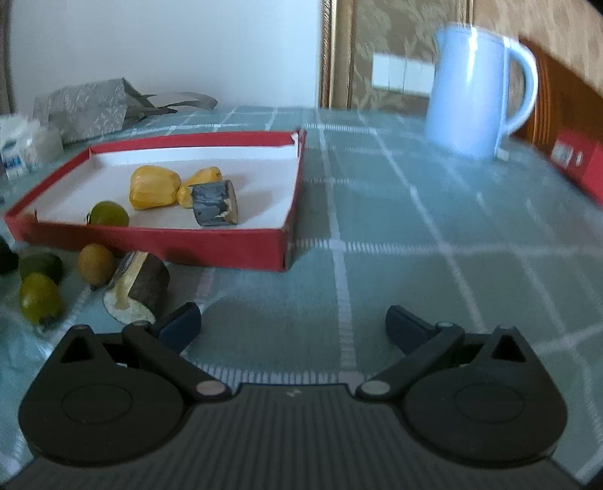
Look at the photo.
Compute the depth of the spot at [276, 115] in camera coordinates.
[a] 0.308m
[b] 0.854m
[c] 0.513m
[c]
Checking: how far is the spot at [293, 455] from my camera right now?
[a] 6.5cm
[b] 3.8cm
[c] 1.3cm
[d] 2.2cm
[b]
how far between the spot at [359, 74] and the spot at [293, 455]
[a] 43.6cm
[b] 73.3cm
[b]
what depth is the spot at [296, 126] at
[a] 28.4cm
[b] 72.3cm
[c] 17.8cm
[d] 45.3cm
[d]
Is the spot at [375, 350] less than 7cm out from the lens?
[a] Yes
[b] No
[b]
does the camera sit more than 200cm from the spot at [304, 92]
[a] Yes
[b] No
[b]
